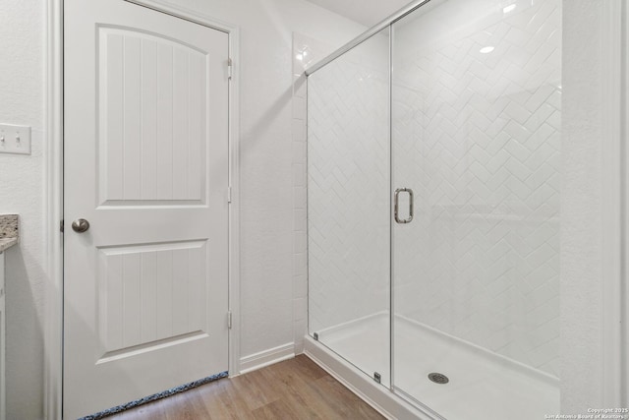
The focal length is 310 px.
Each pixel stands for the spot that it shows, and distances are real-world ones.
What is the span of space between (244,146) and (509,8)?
1727mm

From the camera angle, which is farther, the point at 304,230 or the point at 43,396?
the point at 304,230

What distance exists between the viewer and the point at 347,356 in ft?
6.18

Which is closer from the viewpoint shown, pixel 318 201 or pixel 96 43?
pixel 96 43

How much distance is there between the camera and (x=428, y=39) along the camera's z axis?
210 cm

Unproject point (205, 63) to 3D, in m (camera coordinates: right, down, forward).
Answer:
(-0.61, -0.82, 1.75)

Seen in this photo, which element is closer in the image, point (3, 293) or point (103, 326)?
point (3, 293)

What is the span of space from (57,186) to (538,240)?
7.93 ft

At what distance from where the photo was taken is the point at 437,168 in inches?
83.4

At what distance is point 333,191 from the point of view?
2.16 metres

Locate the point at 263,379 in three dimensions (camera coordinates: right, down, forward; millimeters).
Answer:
(-294, 981, 1808)

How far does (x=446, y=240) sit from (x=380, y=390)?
3.55 ft

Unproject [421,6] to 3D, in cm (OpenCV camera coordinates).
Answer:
(49, -93, 143)

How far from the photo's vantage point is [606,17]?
649 millimetres

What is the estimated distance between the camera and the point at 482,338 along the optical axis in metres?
1.97

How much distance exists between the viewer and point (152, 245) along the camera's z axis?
5.33ft

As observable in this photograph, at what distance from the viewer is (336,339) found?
2.06 m

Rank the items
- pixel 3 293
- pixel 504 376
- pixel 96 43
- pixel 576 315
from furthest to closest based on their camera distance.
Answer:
pixel 504 376 > pixel 96 43 > pixel 3 293 > pixel 576 315

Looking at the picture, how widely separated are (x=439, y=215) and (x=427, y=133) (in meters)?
0.57

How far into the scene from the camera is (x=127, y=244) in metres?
1.55

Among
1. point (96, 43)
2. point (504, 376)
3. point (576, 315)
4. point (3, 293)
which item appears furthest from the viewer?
point (504, 376)

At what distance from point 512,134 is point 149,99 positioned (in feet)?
6.58

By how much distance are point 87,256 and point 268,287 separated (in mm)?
976
